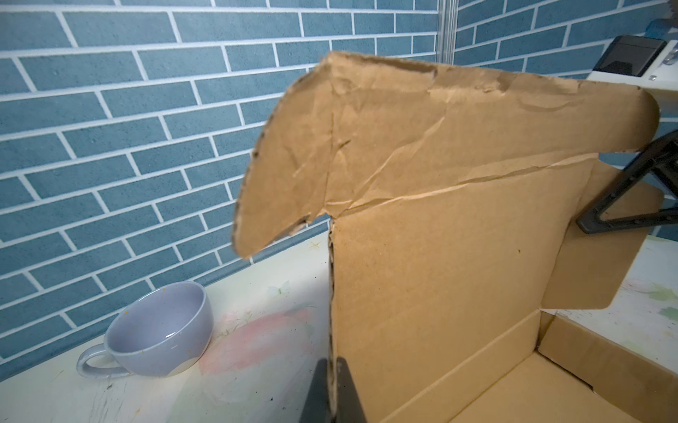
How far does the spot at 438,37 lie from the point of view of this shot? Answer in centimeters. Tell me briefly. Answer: The spot at 438,37 is at a depth of 66.2 cm.
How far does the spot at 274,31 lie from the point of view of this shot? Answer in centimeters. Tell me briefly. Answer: The spot at 274,31 is at a depth of 43.9 cm.
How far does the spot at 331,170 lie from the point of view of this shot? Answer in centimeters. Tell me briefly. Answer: The spot at 331,170 is at a depth of 8.1 cm.
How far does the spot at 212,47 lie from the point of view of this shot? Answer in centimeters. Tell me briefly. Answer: The spot at 212,47 is at a depth of 39.7 cm.
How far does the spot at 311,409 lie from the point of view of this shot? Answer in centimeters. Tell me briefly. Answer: The spot at 311,409 is at a depth of 6.8 cm.
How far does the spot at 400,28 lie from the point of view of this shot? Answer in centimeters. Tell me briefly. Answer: The spot at 400,28 is at a depth of 58.7 cm.
